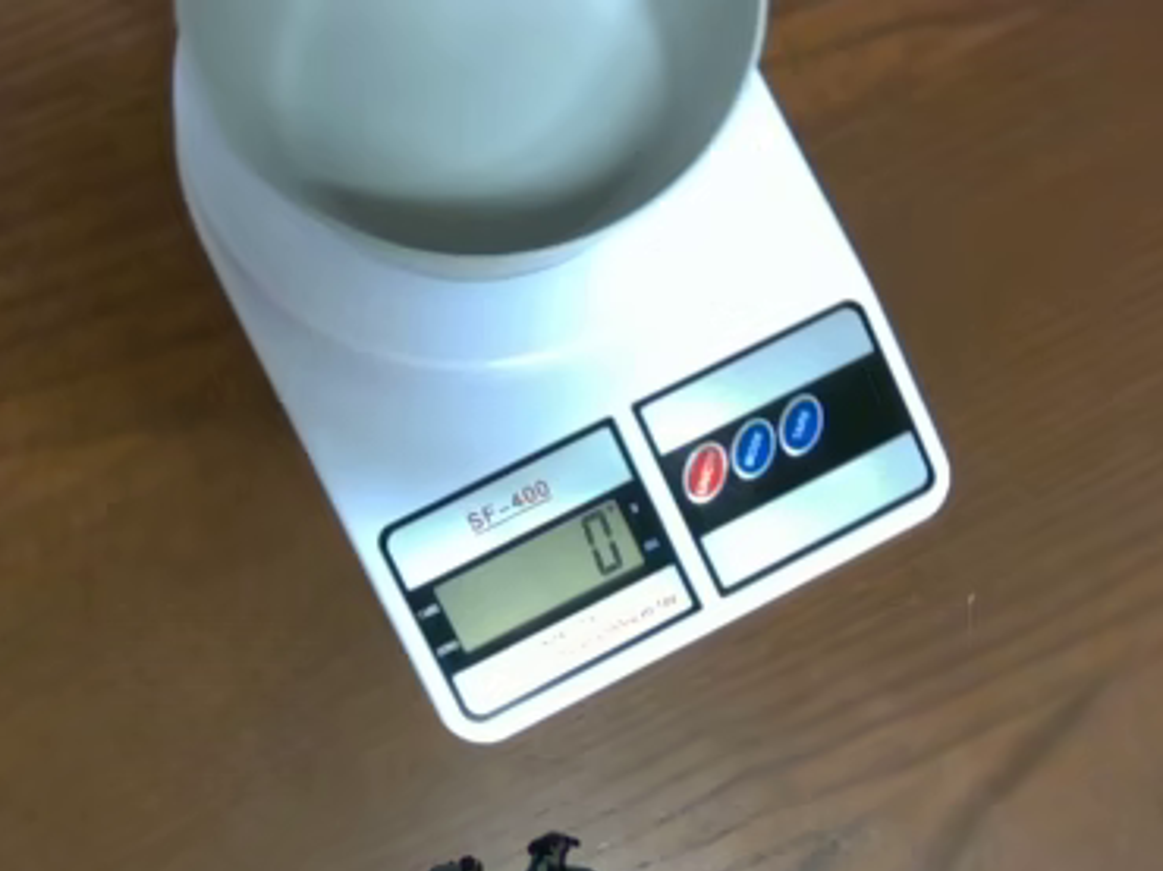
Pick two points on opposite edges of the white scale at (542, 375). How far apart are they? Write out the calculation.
Actual span ≈ 15.0 cm
Edges: (293, 420), (806, 166)
Span in the image = √((806 - 293)² + (420 - 166)²) = 572 px
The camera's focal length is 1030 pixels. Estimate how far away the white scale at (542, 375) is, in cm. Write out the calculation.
Depth = focal length × actual span / span in the image = 1030 × 15.0 / 572 = 27.0 cm
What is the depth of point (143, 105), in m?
0.28
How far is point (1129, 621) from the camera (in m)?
0.29
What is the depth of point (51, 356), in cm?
27.6
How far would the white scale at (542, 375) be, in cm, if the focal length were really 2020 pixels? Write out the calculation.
Depth = focal length × actual span / span in the image = 2020 × 15.0 / 572 = 53.0 cm
